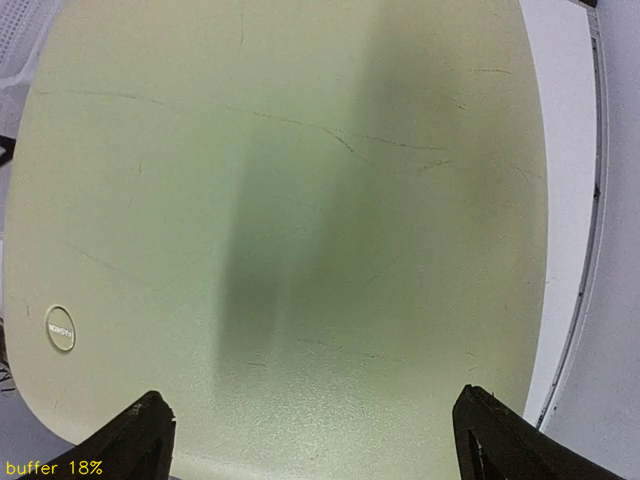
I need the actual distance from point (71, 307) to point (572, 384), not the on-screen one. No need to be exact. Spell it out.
fifty-one centimetres
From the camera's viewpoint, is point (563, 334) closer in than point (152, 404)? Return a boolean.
false
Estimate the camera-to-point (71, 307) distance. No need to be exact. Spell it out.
sixteen centimetres
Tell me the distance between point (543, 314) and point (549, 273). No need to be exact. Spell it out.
five centimetres
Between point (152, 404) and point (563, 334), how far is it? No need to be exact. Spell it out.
forty-two centimetres
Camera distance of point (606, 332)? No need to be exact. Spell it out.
twenty-nine centimetres
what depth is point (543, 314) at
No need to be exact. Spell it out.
thirty-three centimetres
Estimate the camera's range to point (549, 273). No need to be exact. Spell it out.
thirty-three centimetres
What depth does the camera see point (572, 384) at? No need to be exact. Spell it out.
thirty-two centimetres
